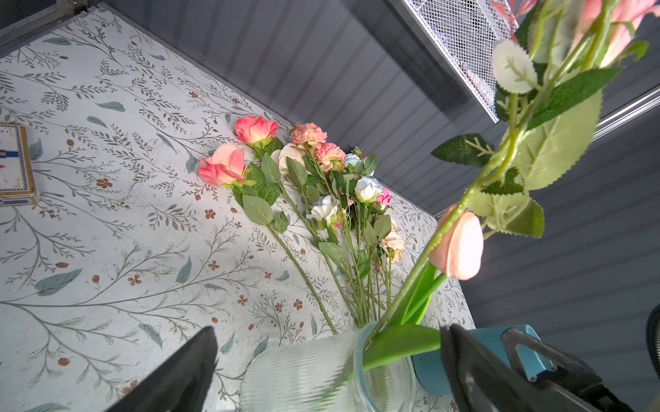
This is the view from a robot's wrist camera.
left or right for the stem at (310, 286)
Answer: left
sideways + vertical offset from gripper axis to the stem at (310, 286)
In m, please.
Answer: left: 0.031, then down: 0.217
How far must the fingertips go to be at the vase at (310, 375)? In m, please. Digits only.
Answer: 0.158
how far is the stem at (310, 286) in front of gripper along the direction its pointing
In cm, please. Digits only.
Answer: 24.8
